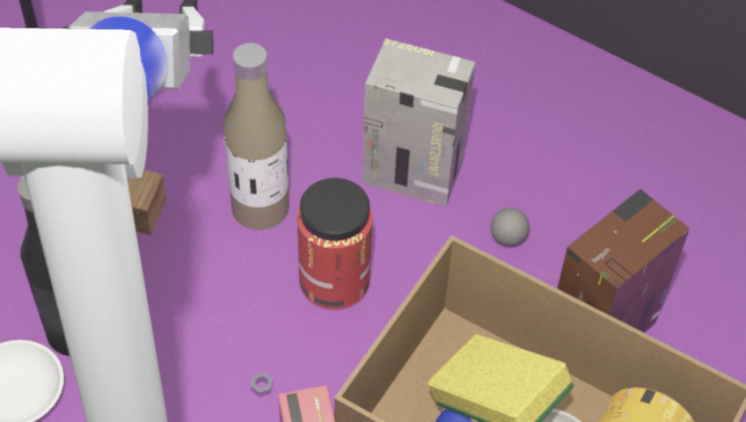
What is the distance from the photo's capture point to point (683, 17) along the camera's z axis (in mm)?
1458

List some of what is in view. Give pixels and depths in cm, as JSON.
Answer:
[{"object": "box", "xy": [416, 121], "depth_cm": 133.4}]

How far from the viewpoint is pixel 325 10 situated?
5.219 ft

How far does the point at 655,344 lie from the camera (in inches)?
47.09

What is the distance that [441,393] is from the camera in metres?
1.218

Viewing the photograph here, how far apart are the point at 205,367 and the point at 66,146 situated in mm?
637

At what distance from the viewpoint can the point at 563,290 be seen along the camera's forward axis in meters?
1.250

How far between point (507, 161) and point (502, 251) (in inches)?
4.67

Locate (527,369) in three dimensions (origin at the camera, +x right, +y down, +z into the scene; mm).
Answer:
(134, 138, 1189)

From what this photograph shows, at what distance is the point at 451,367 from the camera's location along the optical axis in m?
1.229

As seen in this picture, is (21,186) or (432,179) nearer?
(21,186)

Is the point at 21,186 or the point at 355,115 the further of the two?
the point at 355,115

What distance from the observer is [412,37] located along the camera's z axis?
5.148 feet

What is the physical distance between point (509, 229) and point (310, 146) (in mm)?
245

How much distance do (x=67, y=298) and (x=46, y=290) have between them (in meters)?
0.418

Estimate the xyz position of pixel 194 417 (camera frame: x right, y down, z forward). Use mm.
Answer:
(-166, 192, 1275)

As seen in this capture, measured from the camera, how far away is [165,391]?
1.290 metres
